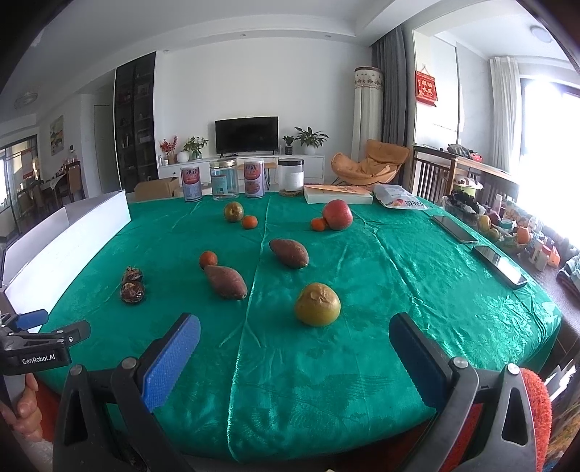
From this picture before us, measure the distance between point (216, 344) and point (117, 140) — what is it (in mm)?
3888

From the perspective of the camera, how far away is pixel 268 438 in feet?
0.442

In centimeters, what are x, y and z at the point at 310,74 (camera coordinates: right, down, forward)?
(23.7, -241.2, 236.6)

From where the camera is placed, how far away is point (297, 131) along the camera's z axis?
9.006ft

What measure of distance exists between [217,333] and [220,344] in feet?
0.057

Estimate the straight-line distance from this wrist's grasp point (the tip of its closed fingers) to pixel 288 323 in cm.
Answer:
13.4

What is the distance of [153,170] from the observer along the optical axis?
107.11 inches

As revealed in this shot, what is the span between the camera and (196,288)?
0.993 ft

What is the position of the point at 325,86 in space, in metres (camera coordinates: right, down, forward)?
(0.443, -2.247, 2.463)

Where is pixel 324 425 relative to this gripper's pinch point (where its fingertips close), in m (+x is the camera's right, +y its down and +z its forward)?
(0.025, 0.111, 0.016)

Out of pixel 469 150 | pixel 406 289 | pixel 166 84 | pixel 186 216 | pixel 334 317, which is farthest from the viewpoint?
pixel 166 84

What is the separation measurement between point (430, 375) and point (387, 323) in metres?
0.202

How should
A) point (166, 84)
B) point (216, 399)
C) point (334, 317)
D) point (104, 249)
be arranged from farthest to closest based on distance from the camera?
point (166, 84), point (104, 249), point (334, 317), point (216, 399)

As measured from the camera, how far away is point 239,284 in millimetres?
270

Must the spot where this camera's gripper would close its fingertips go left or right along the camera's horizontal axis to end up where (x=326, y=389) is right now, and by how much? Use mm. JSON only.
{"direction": "right", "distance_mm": 30}

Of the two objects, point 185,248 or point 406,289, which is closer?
point 406,289

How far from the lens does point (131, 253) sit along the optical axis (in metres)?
0.383

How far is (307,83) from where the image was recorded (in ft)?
7.982

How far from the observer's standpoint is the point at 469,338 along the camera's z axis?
0.676 ft

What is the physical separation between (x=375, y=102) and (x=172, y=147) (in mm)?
2867

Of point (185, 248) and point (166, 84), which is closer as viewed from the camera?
point (185, 248)

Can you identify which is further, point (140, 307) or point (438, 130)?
point (438, 130)

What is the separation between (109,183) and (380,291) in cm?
403.7

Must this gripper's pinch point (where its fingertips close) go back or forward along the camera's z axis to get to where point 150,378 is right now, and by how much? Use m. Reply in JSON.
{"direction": "back", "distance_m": 0.073}

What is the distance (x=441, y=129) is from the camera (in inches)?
79.07

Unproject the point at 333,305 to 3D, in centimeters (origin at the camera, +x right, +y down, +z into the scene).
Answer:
(4.3, 5.9, 23.3)

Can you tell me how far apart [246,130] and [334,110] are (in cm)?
125.0
